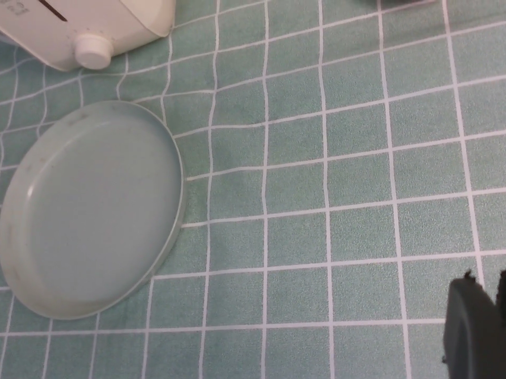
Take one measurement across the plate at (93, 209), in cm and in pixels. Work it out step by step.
Real span: about 19.5 cm
Edges: (20, 300), (162, 123)
Span in pixels = sqrt((162 - 20)^2 + (300 - 123)^2) = 227 px
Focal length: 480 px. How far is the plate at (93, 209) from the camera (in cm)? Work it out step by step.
Depth = focal length * real span / span in pixels = 480 * 19.5 / 227 = 41.2 cm
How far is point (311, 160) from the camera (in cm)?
36.5
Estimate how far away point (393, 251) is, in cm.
32.1
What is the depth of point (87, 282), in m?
0.405
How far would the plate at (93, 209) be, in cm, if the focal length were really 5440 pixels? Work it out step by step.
Depth = focal length * real span / span in pixels = 5440 * 19.5 / 227 = 467.3 cm
